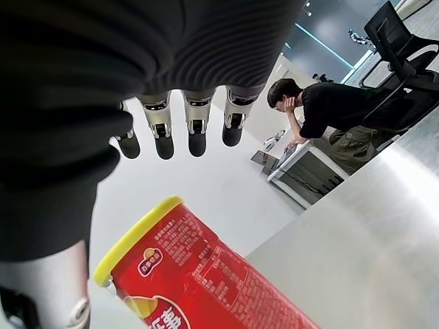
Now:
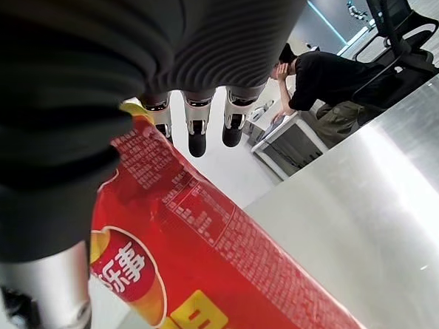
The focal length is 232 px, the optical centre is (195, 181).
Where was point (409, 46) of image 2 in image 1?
[414, 69]
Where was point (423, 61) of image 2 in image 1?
[431, 82]
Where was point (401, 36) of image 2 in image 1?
[405, 59]
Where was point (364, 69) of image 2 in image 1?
[371, 94]
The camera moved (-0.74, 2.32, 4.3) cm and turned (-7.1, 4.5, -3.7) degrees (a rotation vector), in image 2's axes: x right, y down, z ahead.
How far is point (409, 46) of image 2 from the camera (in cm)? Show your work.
In image 1: (414, 69)
Lens distortion: small
Without the rotation = (414, 69) rotated by (7.1, -4.5, 3.7) degrees = (402, 55)
Parallax in y = 55 − 46 = 9 px, too small to triangulate
Estimated depth ≈ 123.3 cm
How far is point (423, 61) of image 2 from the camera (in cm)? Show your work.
In image 1: (431, 82)
Lens distortion: small
Without the rotation = (431, 82) rotated by (7.1, -4.5, 3.7) degrees = (415, 70)
Parallax in y = 70 − 61 = 9 px, too small to triangulate
Estimated depth ≈ 123.5 cm
